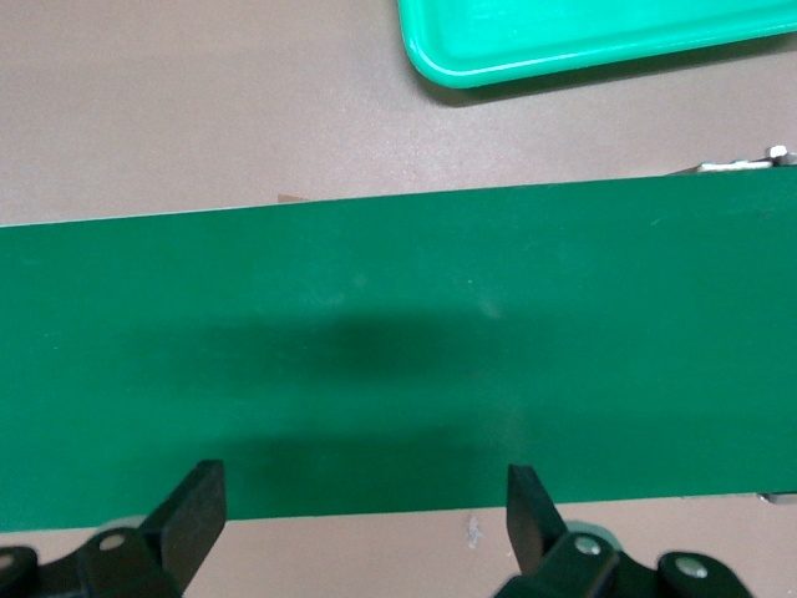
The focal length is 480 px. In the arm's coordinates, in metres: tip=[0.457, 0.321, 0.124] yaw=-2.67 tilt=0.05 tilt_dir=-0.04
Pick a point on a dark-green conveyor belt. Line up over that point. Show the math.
Dark-green conveyor belt: pixel (399, 361)
Spot straight below the gripper: (382, 419)
Gap right in the picture ≈ 0.007 m
Gap up in the picture ≈ 0.028 m
Picture right, in the arm's axes = (cos(yaw), sin(yaw)) = (cos(-2.67), sin(-2.67)) = (-0.891, -0.454)
Picture up, in the arm's axes = (-sin(yaw), cos(yaw)) = (0.454, -0.891)
Move = gap right × picture right + gap up × picture up = 0.007 × (-0.891, -0.454) + 0.028 × (0.454, -0.891) = (0.006, -0.028) m
New position = tip + move = (0.457, 0.321) + (0.006, -0.028) = (0.463, 0.293) m
Distance to move = √(0.006² + (-0.028)²) = 0.029 m
Lined up before the move (within 0.02 m)? 0.029 ≥ 0.02, so no
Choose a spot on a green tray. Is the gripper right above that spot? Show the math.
Green tray: pixel (585, 37)
Spot straight below the gripper: (382, 419)
Gap right in the picture ≈ 0.110 m
Gap up in the picture ≈ 0.194 m
Picture right, in the arm's axes = (cos(yaw), sin(yaw)) = (cos(-2.67), sin(-2.67)) = (-0.891, -0.454)
Picture up, in the arm's axes = (-sin(yaw), cos(yaw)) = (0.454, -0.891)
Move = gap right × picture right + gap up × picture up = 0.110 × (-0.891, -0.454) + 0.194 × (0.454, -0.891) = (-0.010, -0.223) m
New position = tip + move = (0.457, 0.321) + (-0.010, -0.223) = (0.447, 0.098) m
Distance to move = √((-0.010)² + (-0.223)²) = 0.223 m
Lined up (within 0.02 m)? 0.223 ≥ 0.02, so no
